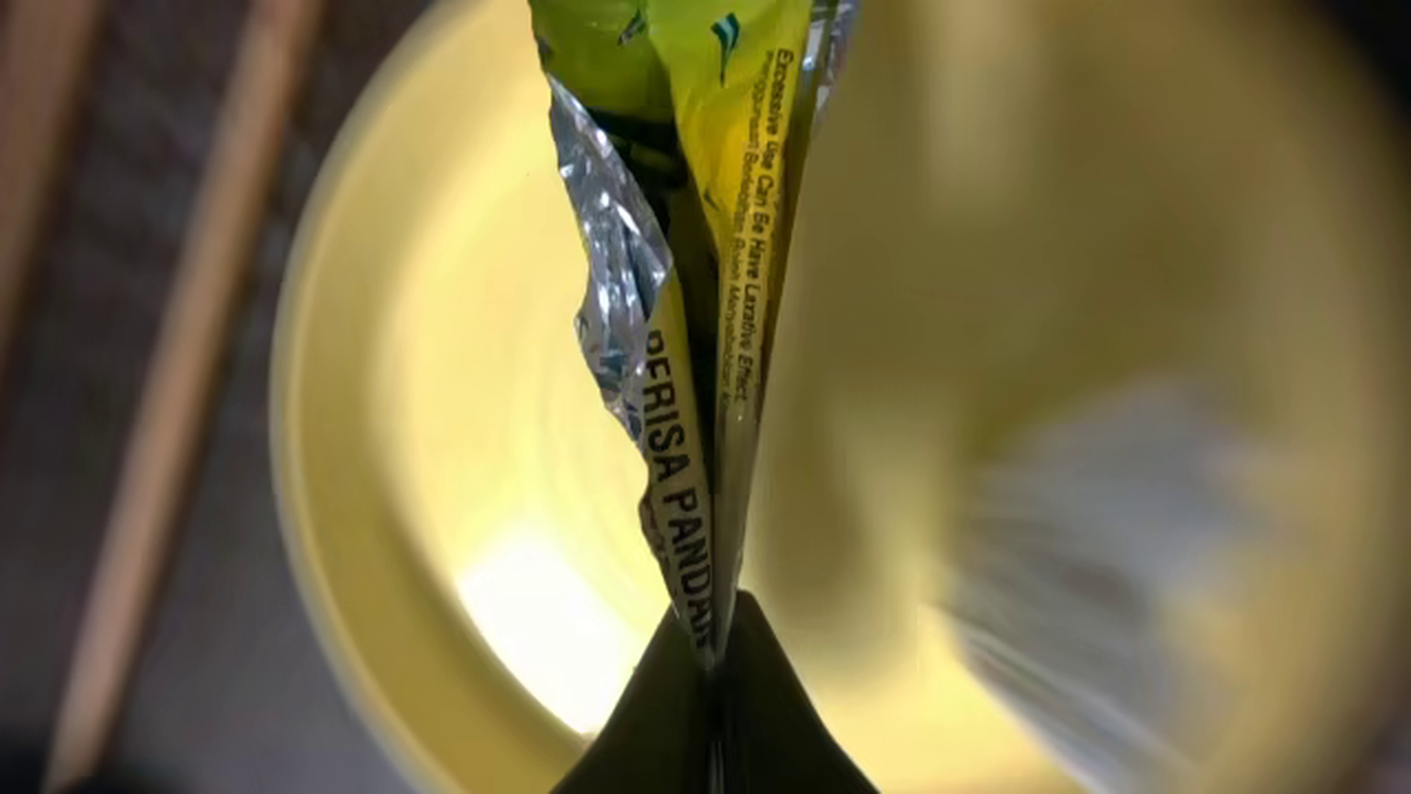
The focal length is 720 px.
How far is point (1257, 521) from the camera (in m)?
0.126
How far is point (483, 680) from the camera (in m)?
0.146
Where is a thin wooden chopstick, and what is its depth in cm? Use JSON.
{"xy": [184, 360], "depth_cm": 14.8}
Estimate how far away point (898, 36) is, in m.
0.129
